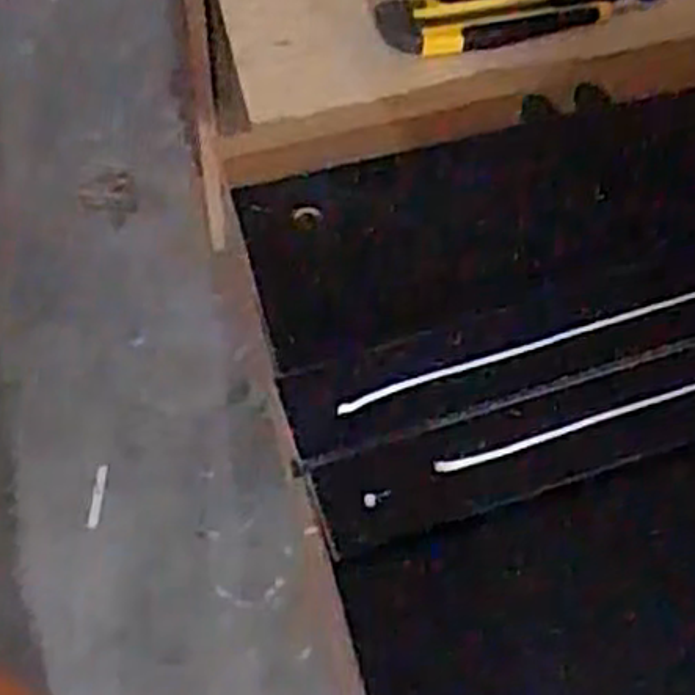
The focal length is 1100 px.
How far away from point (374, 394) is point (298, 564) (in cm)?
84.7

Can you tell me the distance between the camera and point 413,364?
0.536m

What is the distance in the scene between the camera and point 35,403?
150.2 centimetres

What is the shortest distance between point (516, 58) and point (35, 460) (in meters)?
1.008

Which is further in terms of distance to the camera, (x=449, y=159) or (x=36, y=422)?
(x=36, y=422)

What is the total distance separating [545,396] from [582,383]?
20 millimetres

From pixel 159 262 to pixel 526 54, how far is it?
94.9cm

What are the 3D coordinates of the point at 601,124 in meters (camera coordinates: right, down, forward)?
(0.142, -0.125, 0.610)

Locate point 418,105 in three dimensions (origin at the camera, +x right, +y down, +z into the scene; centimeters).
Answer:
(4.2, -14.4, 65.2)

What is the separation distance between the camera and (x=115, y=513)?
140.1 centimetres

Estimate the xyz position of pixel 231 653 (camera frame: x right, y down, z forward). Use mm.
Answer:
(-138, 365, 1326)

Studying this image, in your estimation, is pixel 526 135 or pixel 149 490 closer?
pixel 526 135

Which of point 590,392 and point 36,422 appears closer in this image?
point 590,392

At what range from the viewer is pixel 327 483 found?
0.521 meters

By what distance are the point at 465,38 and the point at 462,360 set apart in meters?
0.225

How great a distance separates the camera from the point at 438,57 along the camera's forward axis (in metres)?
0.654

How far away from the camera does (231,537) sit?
1.364 meters

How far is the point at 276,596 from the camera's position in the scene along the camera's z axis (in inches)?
52.39

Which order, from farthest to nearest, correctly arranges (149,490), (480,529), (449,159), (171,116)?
(171,116)
(149,490)
(449,159)
(480,529)

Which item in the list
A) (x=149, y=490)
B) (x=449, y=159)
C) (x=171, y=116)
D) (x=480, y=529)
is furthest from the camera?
(x=171, y=116)

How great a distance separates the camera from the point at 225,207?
152.2 cm

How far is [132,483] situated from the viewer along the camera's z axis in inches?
55.85

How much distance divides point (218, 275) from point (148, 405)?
206mm
